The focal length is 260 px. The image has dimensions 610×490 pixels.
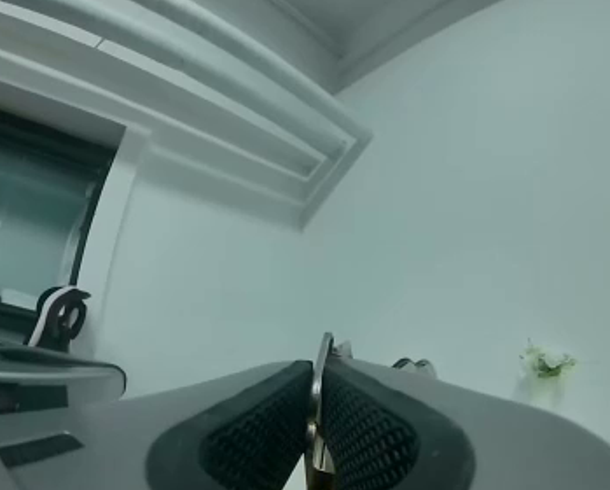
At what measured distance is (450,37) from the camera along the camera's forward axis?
0.976m

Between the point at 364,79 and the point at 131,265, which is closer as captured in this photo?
the point at 131,265

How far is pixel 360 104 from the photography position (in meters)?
1.405

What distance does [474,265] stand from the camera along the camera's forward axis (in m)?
0.774

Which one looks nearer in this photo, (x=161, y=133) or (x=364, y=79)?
(x=161, y=133)

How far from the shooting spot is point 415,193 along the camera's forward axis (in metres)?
1.012

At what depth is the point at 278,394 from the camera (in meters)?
0.085

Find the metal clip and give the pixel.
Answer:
(317,436)

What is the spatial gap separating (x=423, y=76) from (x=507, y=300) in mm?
1078

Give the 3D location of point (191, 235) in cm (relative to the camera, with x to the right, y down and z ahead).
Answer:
(-52.5, -4.1, 117.8)

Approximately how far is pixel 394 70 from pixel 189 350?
1.752 metres

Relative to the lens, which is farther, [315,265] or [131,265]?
[315,265]

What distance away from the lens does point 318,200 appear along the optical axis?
150.3 centimetres

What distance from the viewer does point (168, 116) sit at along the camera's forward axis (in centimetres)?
114.1

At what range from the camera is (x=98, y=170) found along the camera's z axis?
46.04 inches

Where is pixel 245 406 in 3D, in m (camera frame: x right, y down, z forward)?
(-0.017, 0.047, 0.070)

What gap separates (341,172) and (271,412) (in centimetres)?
141.3

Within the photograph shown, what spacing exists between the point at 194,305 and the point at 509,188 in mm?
1321
